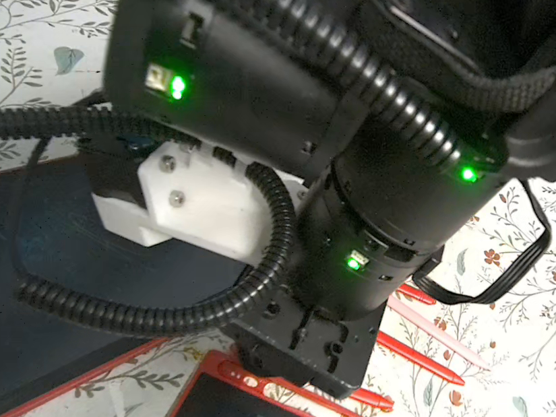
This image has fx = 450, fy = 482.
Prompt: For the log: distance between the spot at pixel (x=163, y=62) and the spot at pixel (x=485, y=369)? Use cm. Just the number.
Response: 31.6

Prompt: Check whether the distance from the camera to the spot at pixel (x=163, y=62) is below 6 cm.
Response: No

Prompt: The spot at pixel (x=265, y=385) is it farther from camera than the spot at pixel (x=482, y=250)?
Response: No

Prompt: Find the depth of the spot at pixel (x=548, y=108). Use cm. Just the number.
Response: 9.0

